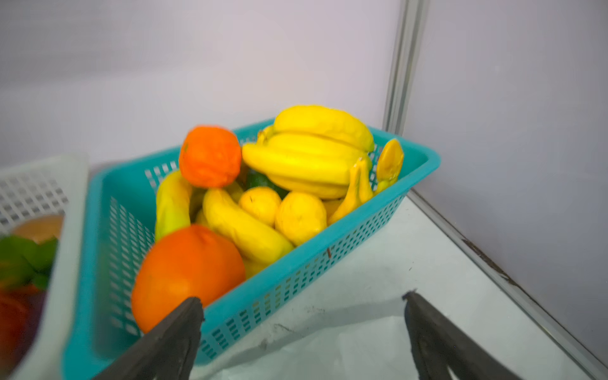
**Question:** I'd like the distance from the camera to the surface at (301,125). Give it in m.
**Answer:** 0.247 metres

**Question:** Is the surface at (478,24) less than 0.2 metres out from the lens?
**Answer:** no

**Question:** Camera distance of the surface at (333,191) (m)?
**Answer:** 0.232 metres

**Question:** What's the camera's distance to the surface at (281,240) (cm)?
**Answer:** 19.6 centimetres

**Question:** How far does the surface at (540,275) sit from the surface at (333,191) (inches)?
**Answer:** 10.4 inches

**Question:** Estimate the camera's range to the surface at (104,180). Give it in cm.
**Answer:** 24.9 centimetres

